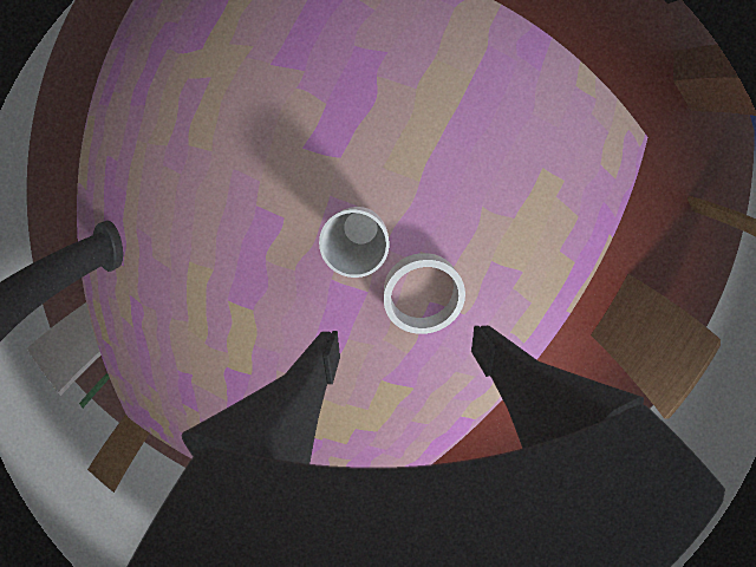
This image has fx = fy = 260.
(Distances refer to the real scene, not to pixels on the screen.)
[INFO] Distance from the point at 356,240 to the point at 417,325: 4.8 inches
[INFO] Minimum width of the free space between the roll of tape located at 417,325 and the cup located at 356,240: 1.2 inches
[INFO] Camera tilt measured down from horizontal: 66 deg
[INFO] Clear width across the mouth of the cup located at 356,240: 2.1 inches
